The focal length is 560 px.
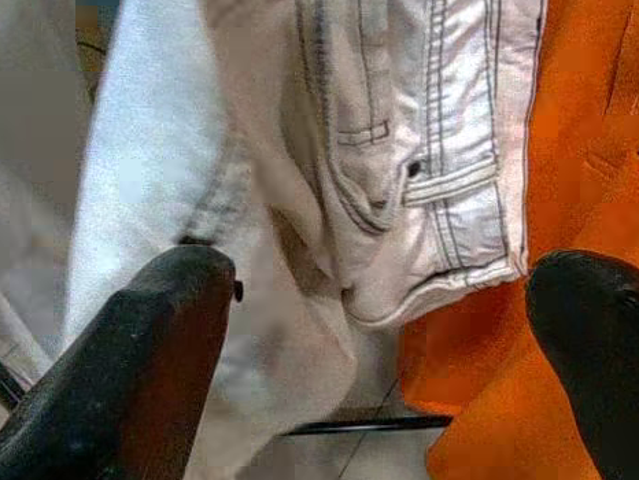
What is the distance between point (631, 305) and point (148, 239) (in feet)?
0.316

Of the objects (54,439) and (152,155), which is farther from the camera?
(152,155)

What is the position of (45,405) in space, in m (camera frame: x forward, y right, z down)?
(0.061, -0.029, 0.018)

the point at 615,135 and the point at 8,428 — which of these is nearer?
the point at 8,428

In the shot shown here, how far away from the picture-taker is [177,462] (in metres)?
0.078

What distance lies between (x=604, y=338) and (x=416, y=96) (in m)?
0.169

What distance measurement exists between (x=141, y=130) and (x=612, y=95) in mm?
245

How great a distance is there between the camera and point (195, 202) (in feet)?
0.406

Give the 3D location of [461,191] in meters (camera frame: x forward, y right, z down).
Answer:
(0.261, 0.067, -0.023)

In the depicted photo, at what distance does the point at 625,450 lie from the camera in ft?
0.252

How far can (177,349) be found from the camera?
7.3cm

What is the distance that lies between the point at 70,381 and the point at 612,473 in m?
0.074

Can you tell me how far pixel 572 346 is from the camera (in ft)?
0.295

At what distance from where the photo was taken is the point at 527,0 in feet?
0.735

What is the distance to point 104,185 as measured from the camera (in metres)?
0.122

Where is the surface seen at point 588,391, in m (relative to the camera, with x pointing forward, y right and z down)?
(0.085, 0.042, 0.023)

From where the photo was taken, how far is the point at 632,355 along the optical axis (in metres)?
0.074

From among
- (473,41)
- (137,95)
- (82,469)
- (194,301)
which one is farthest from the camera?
(473,41)

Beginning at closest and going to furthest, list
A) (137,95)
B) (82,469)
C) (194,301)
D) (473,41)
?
(82,469) < (194,301) < (137,95) < (473,41)

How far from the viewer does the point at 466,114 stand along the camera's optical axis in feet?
0.791

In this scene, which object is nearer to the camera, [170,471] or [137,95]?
[170,471]

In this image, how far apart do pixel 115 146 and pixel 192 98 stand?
0.020 meters
